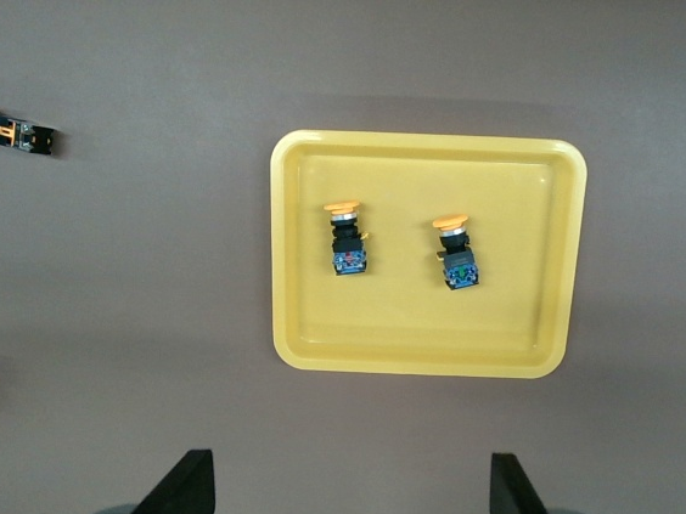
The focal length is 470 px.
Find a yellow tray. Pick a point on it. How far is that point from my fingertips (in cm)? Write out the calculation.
Where the fingertips would meet: at (357, 464), depth ≈ 16.4 cm
Yellow tray: at (392, 318), depth ≈ 55.8 cm
Ahead = object depth - fingertip depth = 55.8 - 16.4 = 39.4 cm
Right of the fingertips ≈ 1.5 cm
Down from the fingertips ≈ -3.0 cm
Total distance = √(ahead² + right² + down²) = √(39.4² + 1.5² + (-3.0)²) = 39.5 cm
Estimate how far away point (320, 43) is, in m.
0.494
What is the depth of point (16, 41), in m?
0.497
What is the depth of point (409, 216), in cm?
53.2
